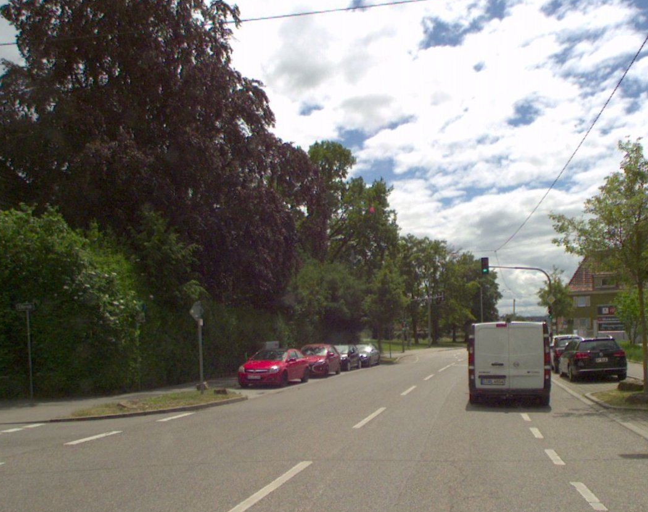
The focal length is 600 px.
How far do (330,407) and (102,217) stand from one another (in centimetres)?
1585

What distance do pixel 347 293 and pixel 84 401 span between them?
2567 cm

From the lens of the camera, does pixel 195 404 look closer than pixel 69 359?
Yes

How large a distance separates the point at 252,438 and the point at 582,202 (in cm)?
978

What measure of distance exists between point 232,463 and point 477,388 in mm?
7232

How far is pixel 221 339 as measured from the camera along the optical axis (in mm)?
26333

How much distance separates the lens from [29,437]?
11.2 m

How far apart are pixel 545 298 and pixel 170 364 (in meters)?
23.6

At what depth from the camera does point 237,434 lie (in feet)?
32.2

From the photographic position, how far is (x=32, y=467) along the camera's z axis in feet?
26.9

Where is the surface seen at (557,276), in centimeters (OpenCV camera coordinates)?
(1523, 134, 3832)

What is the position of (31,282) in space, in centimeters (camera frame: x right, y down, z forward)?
(-874, 87, 1847)

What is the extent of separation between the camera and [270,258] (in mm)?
31920

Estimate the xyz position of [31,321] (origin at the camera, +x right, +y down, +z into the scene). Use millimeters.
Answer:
(-8637, 1986, 18121)

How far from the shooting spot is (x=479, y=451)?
7907 millimetres

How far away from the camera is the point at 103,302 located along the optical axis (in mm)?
19141

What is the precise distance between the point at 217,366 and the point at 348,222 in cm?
2859

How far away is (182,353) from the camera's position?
2302 centimetres

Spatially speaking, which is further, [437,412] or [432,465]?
[437,412]

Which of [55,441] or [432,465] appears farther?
[55,441]

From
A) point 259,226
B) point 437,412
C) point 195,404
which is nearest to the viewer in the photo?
point 437,412

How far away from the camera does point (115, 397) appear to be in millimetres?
18279

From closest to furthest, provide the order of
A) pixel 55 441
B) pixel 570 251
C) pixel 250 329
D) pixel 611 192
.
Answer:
pixel 55 441, pixel 611 192, pixel 570 251, pixel 250 329
